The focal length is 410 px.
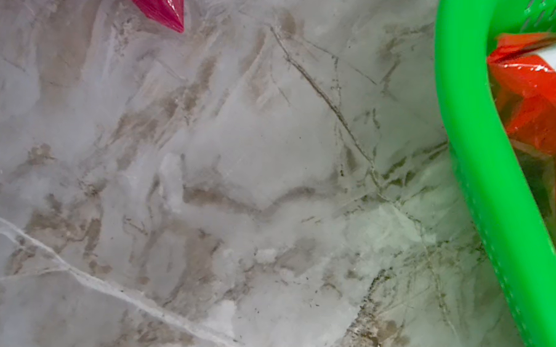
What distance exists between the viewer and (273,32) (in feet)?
0.807

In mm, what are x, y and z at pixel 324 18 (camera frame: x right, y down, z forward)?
(27, -78, 247)

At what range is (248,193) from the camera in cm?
22.4

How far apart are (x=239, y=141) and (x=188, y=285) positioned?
7.6 cm

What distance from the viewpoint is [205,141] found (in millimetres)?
232

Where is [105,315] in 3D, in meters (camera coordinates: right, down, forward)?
(-0.088, 0.069, 0.211)

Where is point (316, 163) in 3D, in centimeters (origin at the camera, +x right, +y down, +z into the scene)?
(2.1, -0.3, 22.6)

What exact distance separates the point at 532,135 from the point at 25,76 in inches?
9.79

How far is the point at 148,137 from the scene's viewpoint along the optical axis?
23.4cm

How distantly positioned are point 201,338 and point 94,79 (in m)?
0.142

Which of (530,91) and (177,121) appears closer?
(530,91)

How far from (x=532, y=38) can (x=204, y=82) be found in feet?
0.520

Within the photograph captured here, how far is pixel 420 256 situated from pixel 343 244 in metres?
0.041

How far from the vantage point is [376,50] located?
240 millimetres

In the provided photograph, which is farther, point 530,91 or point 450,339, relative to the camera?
point 450,339

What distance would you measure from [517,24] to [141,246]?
20.1 centimetres

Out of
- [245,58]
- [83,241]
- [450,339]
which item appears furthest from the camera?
[245,58]

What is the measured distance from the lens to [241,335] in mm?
205

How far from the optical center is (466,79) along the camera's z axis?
131 mm

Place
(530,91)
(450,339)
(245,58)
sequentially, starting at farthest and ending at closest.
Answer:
(245,58) → (450,339) → (530,91)

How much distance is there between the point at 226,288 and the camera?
0.211m

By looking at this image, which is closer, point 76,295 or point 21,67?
point 76,295

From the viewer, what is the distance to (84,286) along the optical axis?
216 millimetres
